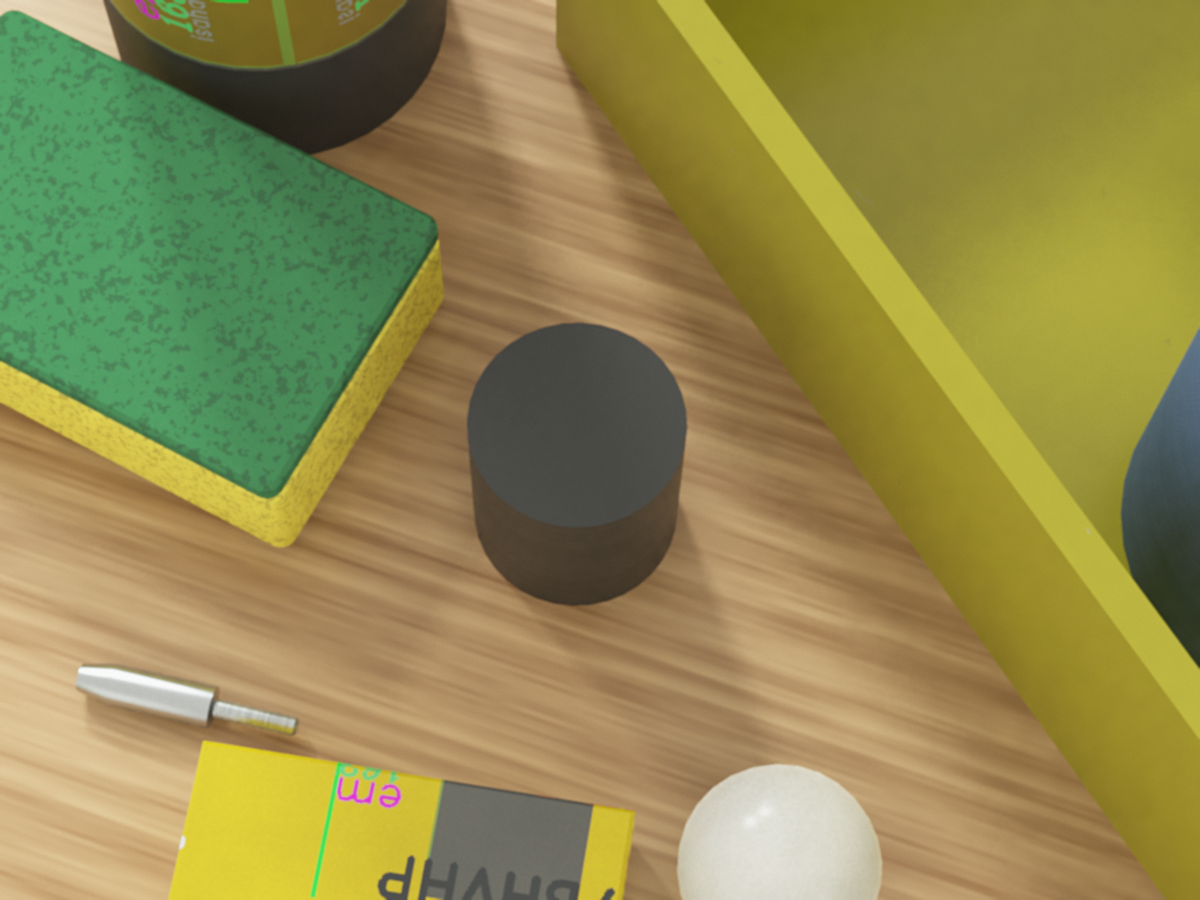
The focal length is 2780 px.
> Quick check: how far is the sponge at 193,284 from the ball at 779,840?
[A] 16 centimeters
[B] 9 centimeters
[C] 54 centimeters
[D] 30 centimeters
A
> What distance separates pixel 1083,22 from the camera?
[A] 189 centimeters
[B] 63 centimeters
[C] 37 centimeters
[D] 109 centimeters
B
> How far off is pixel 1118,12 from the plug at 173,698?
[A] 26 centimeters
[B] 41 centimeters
A
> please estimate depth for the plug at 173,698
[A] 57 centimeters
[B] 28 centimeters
A
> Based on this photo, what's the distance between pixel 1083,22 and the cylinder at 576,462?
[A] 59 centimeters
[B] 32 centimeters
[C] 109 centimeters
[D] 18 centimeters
D
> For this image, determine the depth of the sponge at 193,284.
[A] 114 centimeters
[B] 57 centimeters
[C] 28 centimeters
B
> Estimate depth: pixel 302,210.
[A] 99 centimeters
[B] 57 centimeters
B
